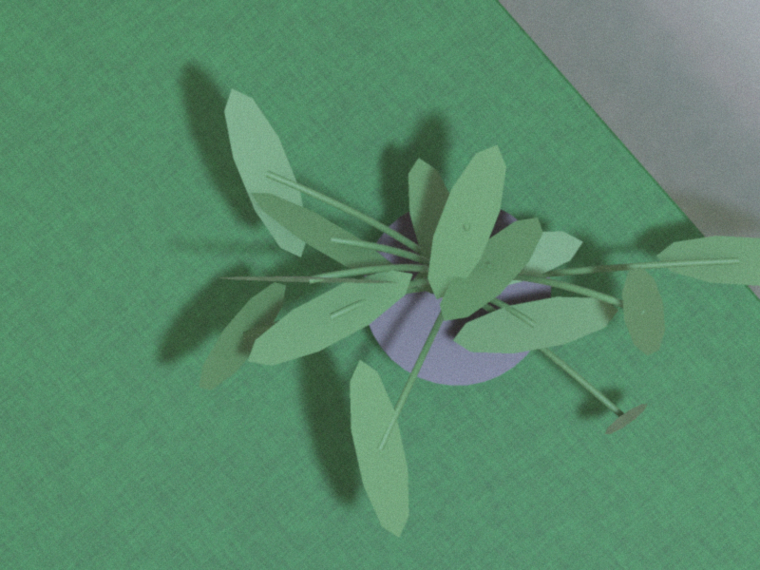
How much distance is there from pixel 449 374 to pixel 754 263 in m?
0.226

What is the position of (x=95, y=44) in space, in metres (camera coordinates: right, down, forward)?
(-0.190, -0.161, 2.039)

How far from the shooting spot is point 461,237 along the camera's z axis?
164.4cm

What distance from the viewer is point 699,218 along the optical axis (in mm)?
2557

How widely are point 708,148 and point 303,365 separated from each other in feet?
1.438

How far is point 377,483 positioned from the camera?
5.412 ft

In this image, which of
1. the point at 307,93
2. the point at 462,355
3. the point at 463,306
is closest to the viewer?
the point at 463,306

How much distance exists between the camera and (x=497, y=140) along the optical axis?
2.034 meters

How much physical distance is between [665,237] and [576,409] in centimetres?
12.9

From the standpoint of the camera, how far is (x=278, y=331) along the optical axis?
1.651 metres

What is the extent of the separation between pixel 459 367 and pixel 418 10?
10.59 inches

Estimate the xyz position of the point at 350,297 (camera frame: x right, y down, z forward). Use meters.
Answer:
(-0.016, 0.007, 1.660)

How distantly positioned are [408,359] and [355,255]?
225 mm

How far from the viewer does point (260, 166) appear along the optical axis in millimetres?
1698

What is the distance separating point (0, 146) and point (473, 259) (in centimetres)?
49.7

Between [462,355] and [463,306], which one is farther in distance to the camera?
[462,355]

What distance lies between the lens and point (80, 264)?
202.6 cm

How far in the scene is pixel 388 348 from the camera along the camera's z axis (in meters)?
1.914

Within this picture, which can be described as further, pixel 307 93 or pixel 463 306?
pixel 307 93

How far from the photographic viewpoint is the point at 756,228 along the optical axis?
237.0 centimetres

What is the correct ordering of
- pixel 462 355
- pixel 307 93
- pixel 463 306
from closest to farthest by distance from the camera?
1. pixel 463 306
2. pixel 462 355
3. pixel 307 93

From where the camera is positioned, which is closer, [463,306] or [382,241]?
[463,306]

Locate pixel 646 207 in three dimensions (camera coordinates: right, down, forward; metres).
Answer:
(0.178, -0.052, 2.030)
